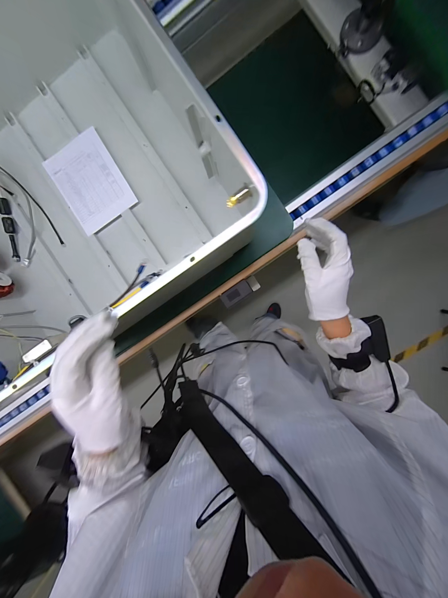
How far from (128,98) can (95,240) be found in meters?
0.333

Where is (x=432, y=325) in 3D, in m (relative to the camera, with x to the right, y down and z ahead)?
(1.186, 0.148, 1.198)

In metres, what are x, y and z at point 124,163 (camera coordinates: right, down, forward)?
(-0.236, -0.319, 0.499)

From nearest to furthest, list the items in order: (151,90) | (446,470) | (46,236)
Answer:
(446,470) < (151,90) < (46,236)

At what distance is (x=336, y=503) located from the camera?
17.1 cm

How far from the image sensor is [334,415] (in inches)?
9.63

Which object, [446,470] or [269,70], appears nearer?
[446,470]

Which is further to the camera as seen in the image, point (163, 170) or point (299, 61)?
point (299, 61)

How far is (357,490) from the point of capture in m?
0.178

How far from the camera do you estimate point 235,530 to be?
0.559ft

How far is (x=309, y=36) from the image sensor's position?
69.4cm

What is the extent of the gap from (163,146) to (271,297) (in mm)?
936

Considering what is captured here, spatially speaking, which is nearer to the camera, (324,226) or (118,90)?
(324,226)

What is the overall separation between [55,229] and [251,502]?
2.219ft

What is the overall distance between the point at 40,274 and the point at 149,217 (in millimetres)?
336

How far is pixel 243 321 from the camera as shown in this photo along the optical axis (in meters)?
1.289

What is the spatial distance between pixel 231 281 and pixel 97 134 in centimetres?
47.5

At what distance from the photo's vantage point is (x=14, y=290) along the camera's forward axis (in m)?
0.552

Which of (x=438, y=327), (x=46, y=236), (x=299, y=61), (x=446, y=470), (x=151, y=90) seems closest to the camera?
(x=446, y=470)

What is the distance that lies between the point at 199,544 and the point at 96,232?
0.588 metres

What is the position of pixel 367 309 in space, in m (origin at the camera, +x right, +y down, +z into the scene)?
(1.002, 0.071, 1.477)

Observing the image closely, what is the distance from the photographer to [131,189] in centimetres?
50.0

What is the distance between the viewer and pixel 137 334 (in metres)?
0.590
